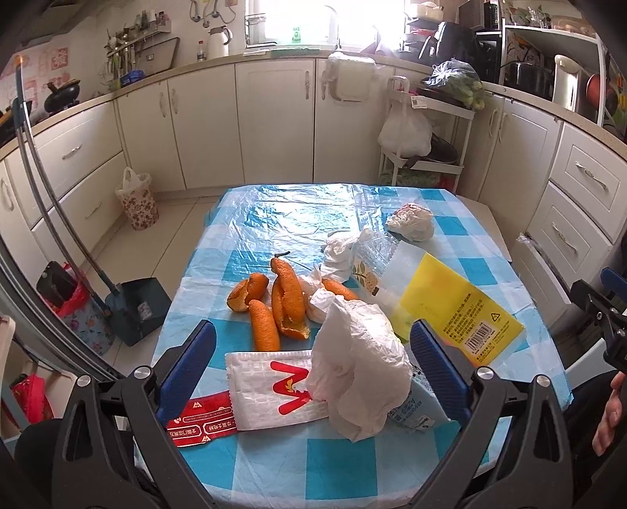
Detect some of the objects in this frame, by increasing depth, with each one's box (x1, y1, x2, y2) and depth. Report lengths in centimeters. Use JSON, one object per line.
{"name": "crumpled white tissue", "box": [306, 296, 412, 442], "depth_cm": 14.7}
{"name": "red paper wrapper", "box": [167, 391, 237, 447], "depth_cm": 15.5}
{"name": "yellow plastic packaging", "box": [389, 253, 524, 366], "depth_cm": 15.8}
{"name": "white paper bag", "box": [225, 350, 328, 430], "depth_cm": 17.4}
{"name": "orange peel", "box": [248, 300, 280, 352], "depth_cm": 21.0}
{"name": "orange peel", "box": [271, 277, 310, 340], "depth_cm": 22.7}
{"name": "orange peel", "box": [270, 256, 305, 324], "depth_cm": 23.4}
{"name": "orange peel", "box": [321, 278, 359, 301], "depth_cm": 25.1}
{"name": "orange peel", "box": [227, 273, 269, 312], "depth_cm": 25.2}
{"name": "crumpled white tissue", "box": [320, 228, 373, 282], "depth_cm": 30.0}
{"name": "crumpled white tissue", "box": [385, 203, 434, 242], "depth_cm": 33.7}
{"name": "black dustpan", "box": [13, 57, 171, 346], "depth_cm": 65.6}
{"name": "white rolling cart", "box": [379, 76, 475, 193], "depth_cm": 76.2}
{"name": "white plastic bag", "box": [378, 102, 432, 158], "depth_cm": 80.4}
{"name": "white plastic bag", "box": [115, 166, 152, 197], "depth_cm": 92.4}
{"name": "floral trash bin", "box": [115, 167, 159, 230], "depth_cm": 98.7}

